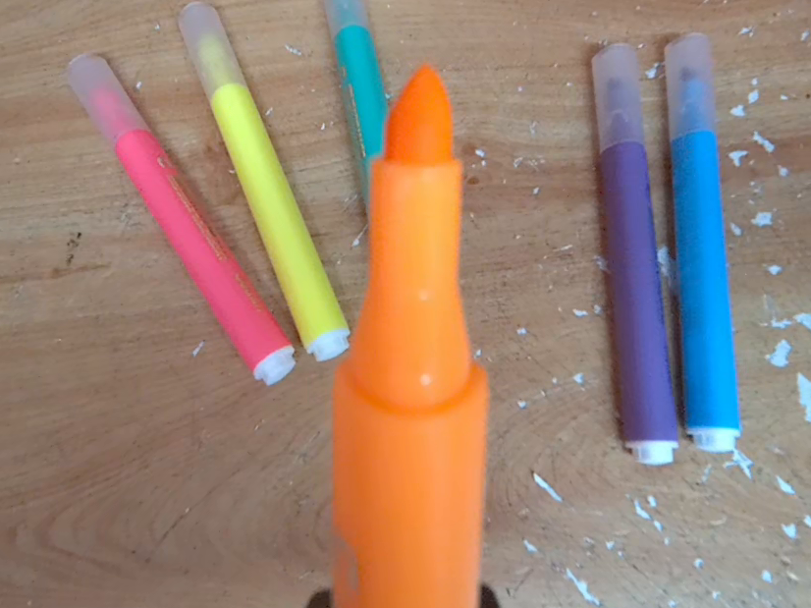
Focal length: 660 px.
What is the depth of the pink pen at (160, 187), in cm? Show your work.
Real span ~ 13.6 cm
Edges: (75, 57), (283, 376)
Span in the image = sqrt((283 - 75)**2 + (376 - 57)**2) = 381 px
Distance from the camera = focal length * real span / span in the image = 660 * 13.6 / 381 = 23.6 cm
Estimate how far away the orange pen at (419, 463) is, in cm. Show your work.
Real span ~ 1.4 cm
Edges: (334, 463), (485, 464)
Span in the image = sqrt((485 - 334)**2 + (464 - 463)**2) = 151 px
Distance from the camera = focal length * real span / span in the image = 660 * 1.4 / 151 = 6.1 cm
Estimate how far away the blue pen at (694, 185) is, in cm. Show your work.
Real span ~ 13.4 cm
Edges: (683, 37), (715, 451)
Span in the image = sqrt((715 - 683)**2 + (451 - 37)**2) = 415 px
Distance from the camera = focal length * real span / span in the image = 660 * 13.4 / 415 = 21.3 cm
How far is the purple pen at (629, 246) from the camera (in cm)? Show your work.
Real span ~ 13.4 cm
Edges: (608, 46), (653, 464)
Span in the image = sqrt((653 - 608)**2 + (464 - 46)**2) = 420 px
Distance from the camera = focal length * real span / span in the image = 660 * 13.4 / 420 = 21.1 cm
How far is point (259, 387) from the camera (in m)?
0.223
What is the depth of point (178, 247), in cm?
22.6
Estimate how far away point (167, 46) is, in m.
0.260
